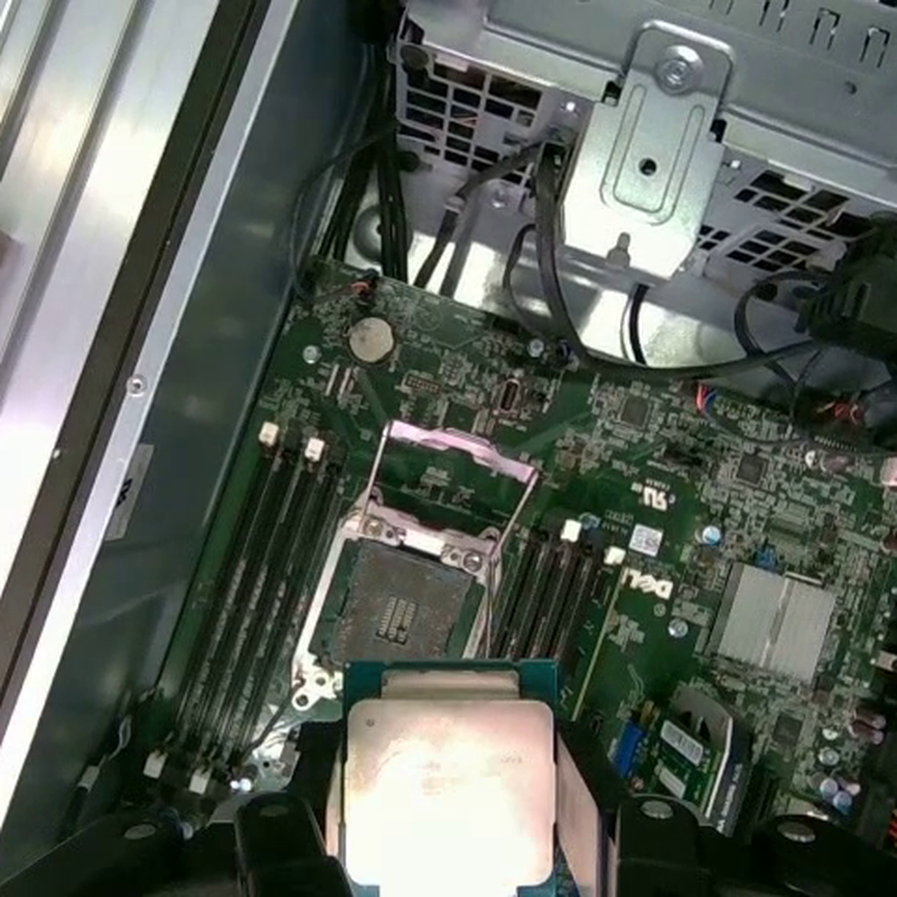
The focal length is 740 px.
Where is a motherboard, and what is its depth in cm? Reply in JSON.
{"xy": [445, 490], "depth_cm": 33.1}
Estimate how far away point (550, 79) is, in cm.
25.9
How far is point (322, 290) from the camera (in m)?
0.335
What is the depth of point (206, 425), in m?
0.270
